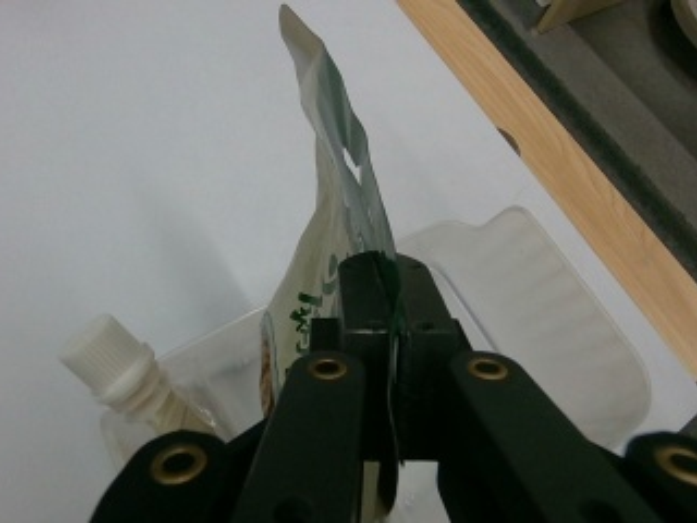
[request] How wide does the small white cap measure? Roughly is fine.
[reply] 2 centimeters
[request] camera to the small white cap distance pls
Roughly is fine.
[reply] 12 centimeters
